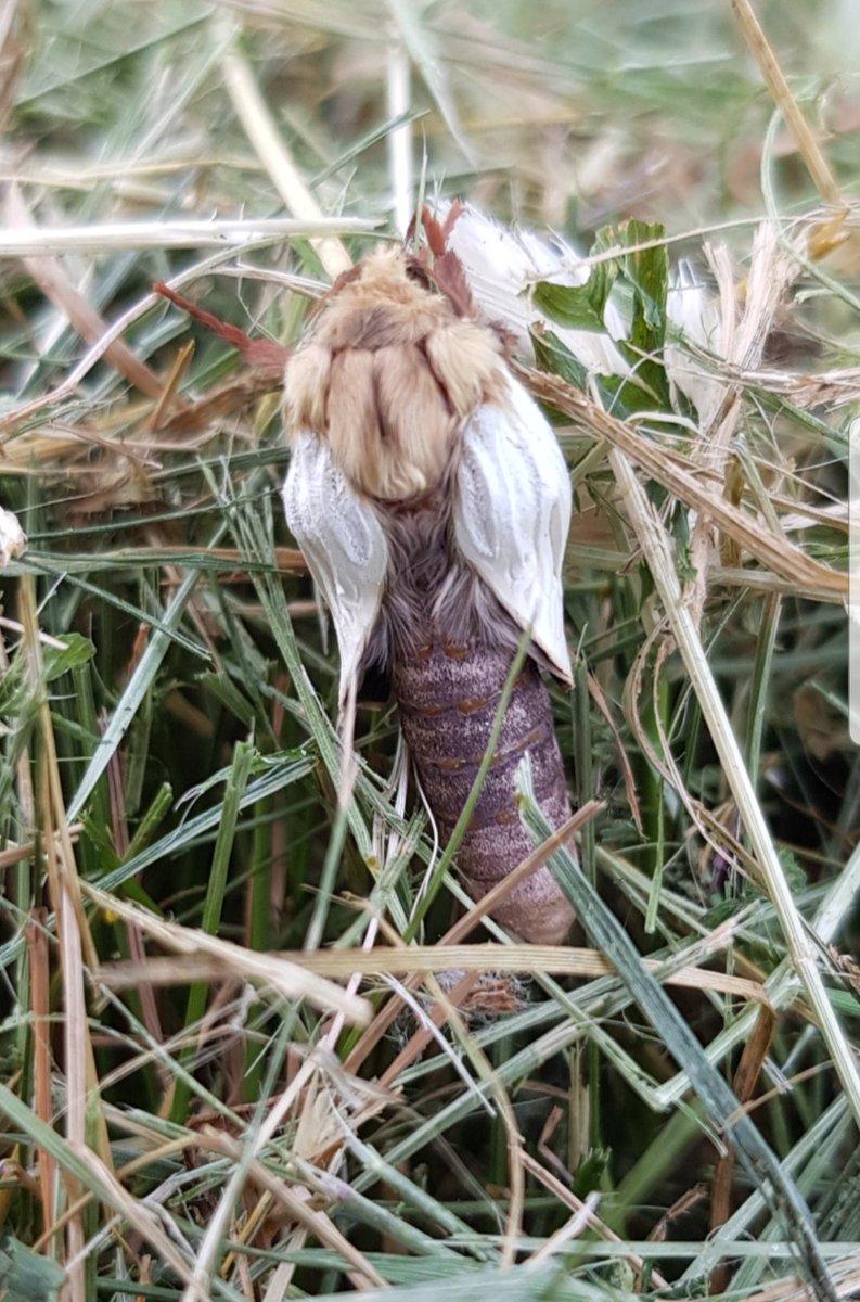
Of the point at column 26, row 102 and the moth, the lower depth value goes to the moth.
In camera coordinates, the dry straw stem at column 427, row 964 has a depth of 9.2cm.
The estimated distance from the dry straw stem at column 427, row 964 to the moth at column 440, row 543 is 2.4cm.
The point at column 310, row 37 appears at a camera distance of 13.3cm.
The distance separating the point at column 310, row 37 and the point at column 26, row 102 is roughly 2.4cm.
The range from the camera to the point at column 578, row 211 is 12.4cm.
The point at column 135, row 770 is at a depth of 11.0cm.
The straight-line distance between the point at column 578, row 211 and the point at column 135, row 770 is 5.4cm.
